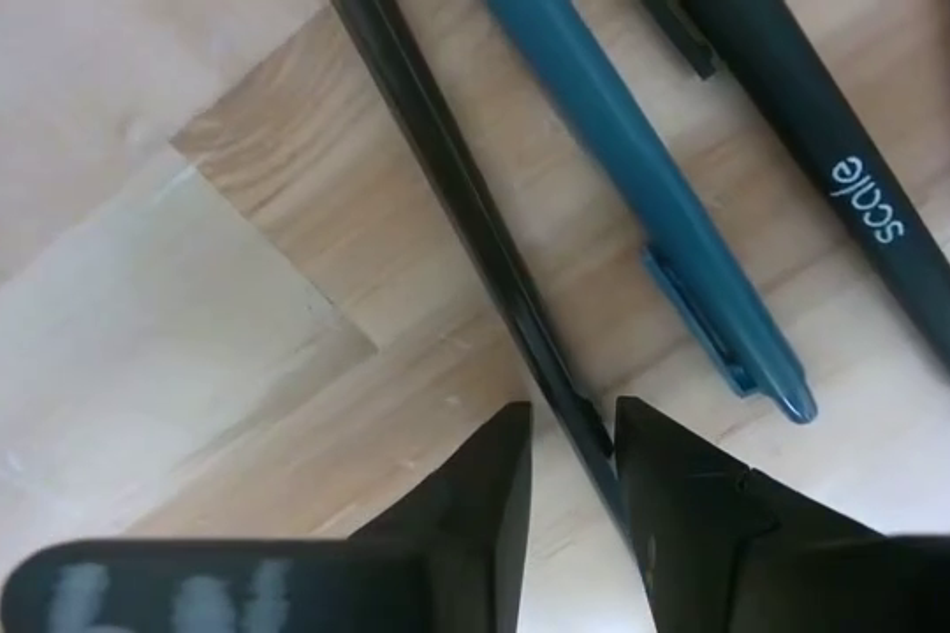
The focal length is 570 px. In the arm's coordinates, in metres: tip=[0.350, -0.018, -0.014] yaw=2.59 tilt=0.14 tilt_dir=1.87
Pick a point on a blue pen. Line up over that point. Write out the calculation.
Blue pen: at (688, 261)
Spot straight below the gripper: (572, 416)
Offset right in the image ≈ 0.017 m
Offset up in the image ≈ 0.033 m
Image right, in the arm's axes = (cos(yaw), sin(yaw)) = (cos(2.59), sin(2.59)) = (-0.852, 0.524)
Image up, in the arm's axes = (-sin(yaw), cos(yaw)) = (-0.524, -0.852)
Move = offset right × image right + offset up × image up = 0.017 × (-0.852, 0.524) + 0.033 × (-0.524, -0.852) = (-0.032, -0.019) m
New position = tip + move = (0.350, -0.018) + (-0.032, -0.019) = (0.318, -0.037) m
Length of the move = √((-0.032)² + (-0.019)²) = 0.037 m
Lined up before the move (within 0.02 m)? 0.037 ≥ 0.02, so no
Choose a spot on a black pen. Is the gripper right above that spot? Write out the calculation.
Black pen: at (752, 32)
Spot straight below the gripper: (572, 416)
Offset right in the image ≈ 0.022 m
Offset up in the image ≈ 0.066 m
Image right, in the arm's axes = (cos(yaw), sin(yaw)) = (cos(2.59), sin(2.59)) = (-0.852, 0.524)
Image up, in the arm's axes = (-sin(yaw), cos(yaw)) = (-0.524, -0.852)
Move = offset right × image right + offset up × image up = 0.022 × (-0.852, 0.524) + 0.066 × (-0.524, -0.852) = (-0.053, -0.045) m
New position = tip + move = (0.350, -0.018) + (-0.053, -0.045) = (0.297, -0.063) m
Length of the move = √((-0.053)² + (-0.045)²) = 0.070 m
Lined up (within 0.02 m)? 0.070 ≥ 0.02, so no
